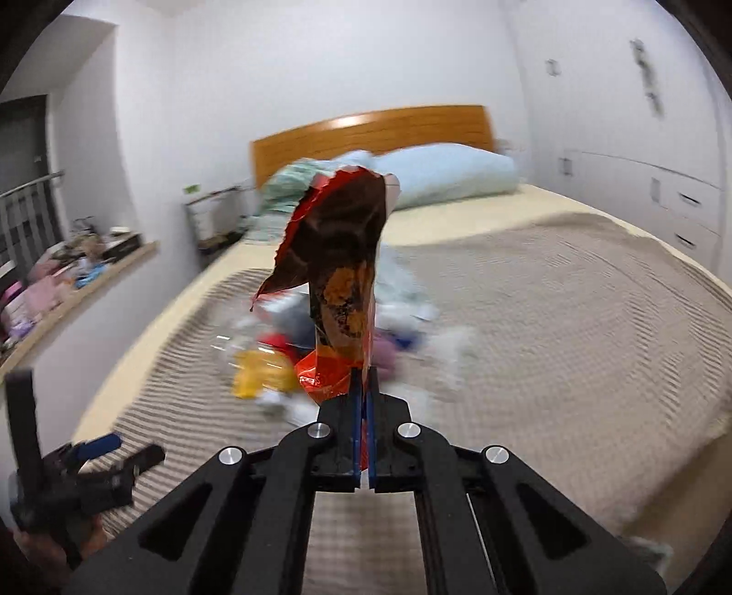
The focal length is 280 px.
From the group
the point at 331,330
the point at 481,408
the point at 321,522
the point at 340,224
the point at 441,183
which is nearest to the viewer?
the point at 340,224

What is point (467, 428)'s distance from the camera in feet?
0.907

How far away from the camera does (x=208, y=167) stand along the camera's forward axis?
1.706 meters

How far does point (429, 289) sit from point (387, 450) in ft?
1.696

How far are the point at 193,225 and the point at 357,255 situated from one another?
207.5 centimetres

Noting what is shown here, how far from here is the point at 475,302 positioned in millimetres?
499

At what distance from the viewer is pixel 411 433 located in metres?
0.081

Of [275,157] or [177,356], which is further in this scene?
[275,157]

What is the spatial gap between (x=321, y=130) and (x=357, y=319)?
1.976m

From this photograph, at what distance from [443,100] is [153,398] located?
7.578 ft

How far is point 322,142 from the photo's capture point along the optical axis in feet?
5.570

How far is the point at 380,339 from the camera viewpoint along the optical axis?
395 mm

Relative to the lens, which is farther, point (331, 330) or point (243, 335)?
point (243, 335)

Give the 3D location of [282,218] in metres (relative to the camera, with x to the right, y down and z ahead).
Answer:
(-0.347, -0.370, 1.130)

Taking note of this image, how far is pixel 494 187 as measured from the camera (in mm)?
1257

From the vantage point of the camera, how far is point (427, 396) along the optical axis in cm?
33.0

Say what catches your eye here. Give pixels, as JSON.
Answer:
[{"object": "cluttered window ledge", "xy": [68, 284]}]

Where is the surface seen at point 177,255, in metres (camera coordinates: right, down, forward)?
(-1.255, -0.335, 1.568)
